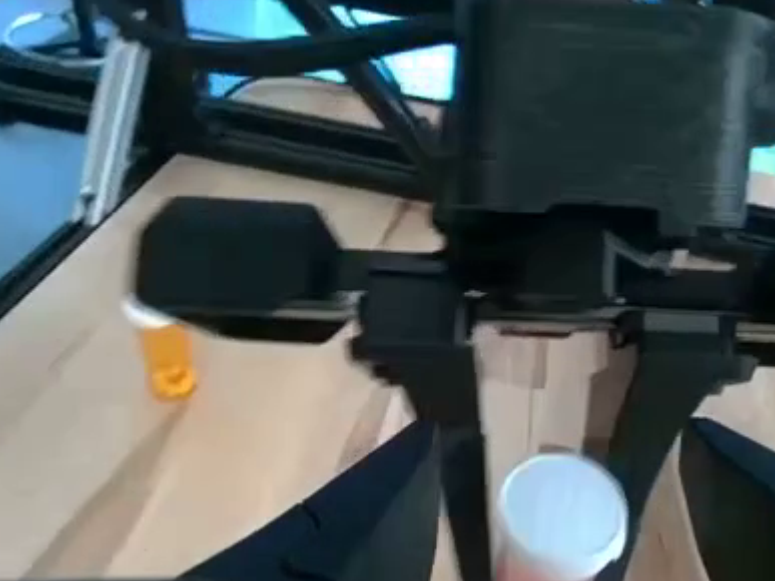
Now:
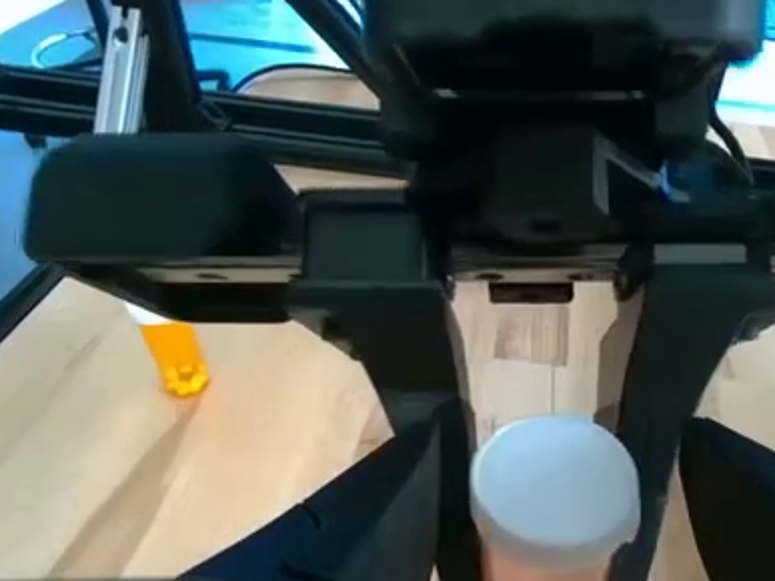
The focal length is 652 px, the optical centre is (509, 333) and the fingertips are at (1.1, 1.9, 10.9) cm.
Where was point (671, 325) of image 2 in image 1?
[659, 382]
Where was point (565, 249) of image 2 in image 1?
[573, 311]
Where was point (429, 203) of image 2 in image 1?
[466, 271]
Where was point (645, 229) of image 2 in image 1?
[639, 298]
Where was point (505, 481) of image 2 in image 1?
[523, 506]
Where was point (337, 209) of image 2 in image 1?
[390, 274]
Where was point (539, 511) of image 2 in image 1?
[548, 532]
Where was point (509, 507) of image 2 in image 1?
[524, 526]
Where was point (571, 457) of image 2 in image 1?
[574, 488]
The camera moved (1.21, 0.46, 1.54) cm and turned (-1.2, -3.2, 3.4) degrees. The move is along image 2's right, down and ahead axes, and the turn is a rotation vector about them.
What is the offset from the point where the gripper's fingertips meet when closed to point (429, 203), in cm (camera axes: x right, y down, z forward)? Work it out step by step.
Same point in image 1: (466, 271)
Lens distortion: small
Corrected for the turn = (466, 271) rotated by (1.2, 3.2, -3.4) degrees = (498, 259)
Shift in x = 498 - 429 = 69 px
Pixels from centre = 498 - 509 = -11 px
Depth = (focal length * move right - pixels from centre * move ahead) / shift = (652 * 1.21 - (-11) * 1.54) / 69 = (788.92 - (-16.94)) / 69 = 805.86 / 69 = 11.7 cm
Right of the camera = (x - centre x) * depth / focal length = (429 - 509) * 11.7 / 652 = -1.4 cm
Down from the camera = (y - centre y) * depth / focal length = (203 - 333) * 11.7 / 652 = -2.3 cm
Offset = (right, down, depth) - fingertips = (-1.4, -2.3, 11.7) - (1.1, 1.9, 10.9) = (-2.5, -4.2, 0.8) cm
If I closed now, would that point be between the fingertips? no
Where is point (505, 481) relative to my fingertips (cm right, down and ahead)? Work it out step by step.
Same point in image 1: (523, 506)
Lens distortion: small
Corrected for the turn = (523, 506) rotated by (1.2, 3.2, -3.4) degrees = (569, 490)
Shift in x = 569 - 505 = 64 px
Pixels from centre = 569 - 509 = 60 px
Depth = (focal length * move right - pixels from centre * move ahead) / shift = (652 * 1.21 - 60 * 1.54) / 64 = (788.92 - 92.4) / 64 = 696.52 / 64 = 10.9 cm
Right of the camera = (x - centre x) * depth / focal length = (505 - 509) * 10.9 / 652 = -0.1 cm
Down from the camera = (y - centre y) * depth / focal length = (481 - 333) * 10.9 / 652 = 2.5 cm
Offset = (right, down, depth) - fingertips = (-0.1, 2.5, 10.9) - (1.1, 1.9, 10.9) = (-1.2, 0.6, 0.0) cm
If I closed now, would that point be between the fingertips? yes
